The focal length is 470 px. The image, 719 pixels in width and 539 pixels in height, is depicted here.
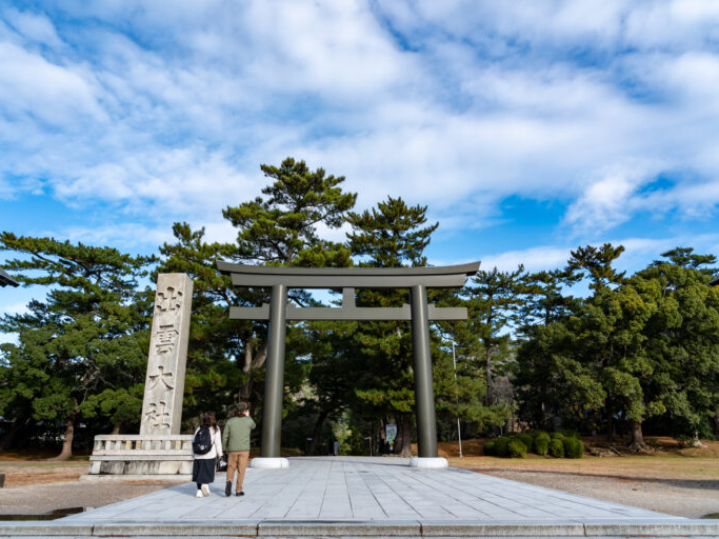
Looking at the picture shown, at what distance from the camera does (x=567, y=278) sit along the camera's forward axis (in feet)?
107

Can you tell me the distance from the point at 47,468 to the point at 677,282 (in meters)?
31.9

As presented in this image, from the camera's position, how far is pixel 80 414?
26481 mm

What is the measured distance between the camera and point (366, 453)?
35055mm

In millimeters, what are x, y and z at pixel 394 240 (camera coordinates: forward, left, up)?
(22687, -1666, 1400)

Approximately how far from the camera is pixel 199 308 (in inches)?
792

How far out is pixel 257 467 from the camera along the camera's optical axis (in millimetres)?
12034

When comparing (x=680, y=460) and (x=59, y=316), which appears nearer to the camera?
(x=680, y=460)

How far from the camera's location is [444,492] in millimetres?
7048

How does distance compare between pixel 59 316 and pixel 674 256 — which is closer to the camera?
pixel 59 316

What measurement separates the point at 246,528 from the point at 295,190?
19262 millimetres

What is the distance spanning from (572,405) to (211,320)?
20039 mm

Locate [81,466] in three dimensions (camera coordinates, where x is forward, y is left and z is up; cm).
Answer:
(1675, 1008, -716)

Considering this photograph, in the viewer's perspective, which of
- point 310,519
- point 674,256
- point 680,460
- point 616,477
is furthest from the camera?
point 674,256

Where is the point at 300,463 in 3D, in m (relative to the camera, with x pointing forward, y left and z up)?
(14.40, 1.82, -5.99)

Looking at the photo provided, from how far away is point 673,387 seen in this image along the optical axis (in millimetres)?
24284

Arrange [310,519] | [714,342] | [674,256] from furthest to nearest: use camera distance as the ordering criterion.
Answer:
[674,256] → [714,342] → [310,519]

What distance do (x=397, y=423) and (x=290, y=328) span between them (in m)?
9.33

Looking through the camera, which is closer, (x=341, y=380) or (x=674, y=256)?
(x=341, y=380)

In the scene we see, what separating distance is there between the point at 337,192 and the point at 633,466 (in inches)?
624

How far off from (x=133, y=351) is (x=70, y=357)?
3696 mm

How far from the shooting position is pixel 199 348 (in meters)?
19.6

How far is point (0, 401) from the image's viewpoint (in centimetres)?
2361
